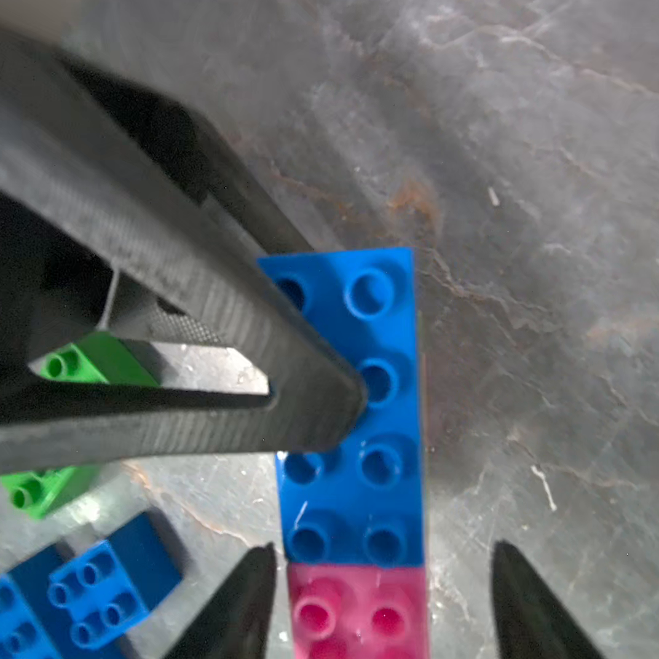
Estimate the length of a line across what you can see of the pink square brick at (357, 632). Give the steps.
Real size ≈ 2.9 cm
Opposite edges: (293, 632), (428, 632)
Size in pixels = 428 - 293 = 135 px
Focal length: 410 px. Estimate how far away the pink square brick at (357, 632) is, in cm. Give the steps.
Distance from the camera = focal length * real size / size in pixels = 410 * 2.9 / 135 = 8.8 cm
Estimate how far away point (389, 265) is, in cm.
7.7
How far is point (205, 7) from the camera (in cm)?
14.8
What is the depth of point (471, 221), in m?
0.136
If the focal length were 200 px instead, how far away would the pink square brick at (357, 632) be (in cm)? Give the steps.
Distance from the camera = focal length * real size / size in pixels = 200 * 2.9 / 135 = 4.3 cm
